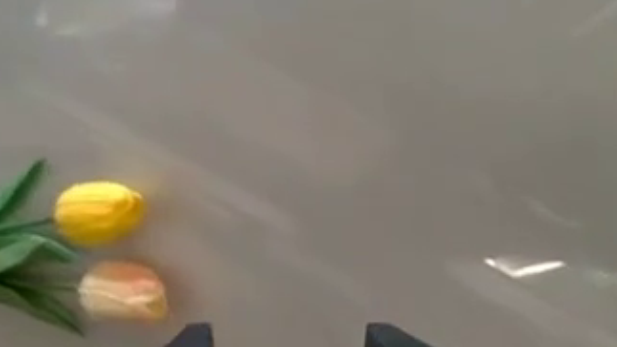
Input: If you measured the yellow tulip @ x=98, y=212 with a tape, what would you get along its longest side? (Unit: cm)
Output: around 4.7 centimeters
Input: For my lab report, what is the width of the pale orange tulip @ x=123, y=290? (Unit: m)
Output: around 0.029 meters
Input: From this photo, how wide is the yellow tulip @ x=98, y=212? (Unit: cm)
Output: around 3.3 centimeters
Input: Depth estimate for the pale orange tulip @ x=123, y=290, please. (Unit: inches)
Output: around 12.5 inches
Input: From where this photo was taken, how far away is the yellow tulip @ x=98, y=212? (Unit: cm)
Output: around 31.0 centimeters
